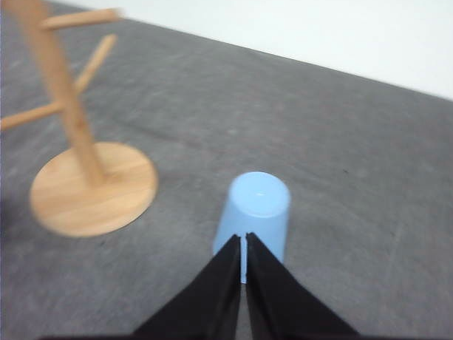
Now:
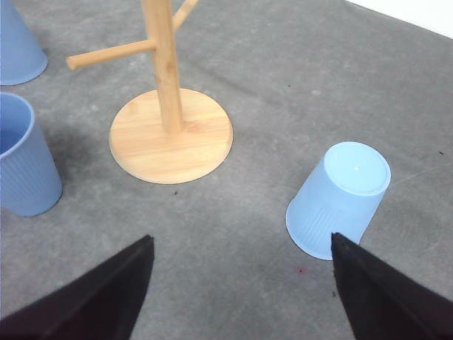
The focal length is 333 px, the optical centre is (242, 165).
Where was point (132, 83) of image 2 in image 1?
[52, 144]
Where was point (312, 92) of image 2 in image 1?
[229, 132]
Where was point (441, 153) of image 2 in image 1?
[345, 171]
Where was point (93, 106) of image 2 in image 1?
[12, 171]
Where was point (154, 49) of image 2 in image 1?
[63, 111]
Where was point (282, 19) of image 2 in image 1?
[196, 70]
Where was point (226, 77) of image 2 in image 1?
[147, 127]
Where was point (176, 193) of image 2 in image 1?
[102, 243]
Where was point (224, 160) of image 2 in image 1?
[150, 204]
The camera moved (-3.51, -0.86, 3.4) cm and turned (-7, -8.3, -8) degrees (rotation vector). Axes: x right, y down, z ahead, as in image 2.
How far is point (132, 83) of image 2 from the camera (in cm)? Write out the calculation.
Same point in image 1: (52, 144)
Lens distortion: small
Without the rotation = (52, 144) rotated by (7, 8.3, 8) degrees = (116, 84)
Disparity in x = 116 - 132 = -16 px
Pixels from centre = 116 - 242 = -126 px
Depth = (focal length * move right - pixels from centre * move ahead) / disparity = (333 * (-3.51) - (-126) * 3.4) / (-16) = (-1168.83 - (-428.4)) / (-16) = -740.43 / (-16) = 46.3 cm
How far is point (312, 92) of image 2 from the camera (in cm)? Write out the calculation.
Same point in image 1: (229, 132)
Lens distortion: small
Without the rotation = (229, 132) rotated by (7, 8.3, 8) degrees = (285, 92)
Disparity in x = 285 - 312 = -27 px
Pixels from centre = 285 - 242 = 43 px
Depth = (focal length * move right - pixels from centre * move ahead) / disparity = (333 * (-3.51) - 43 * 3.4) / (-27) = (-1168.83 - 146.2) / (-27) = -1315.03 / (-27) = 48.7 cm
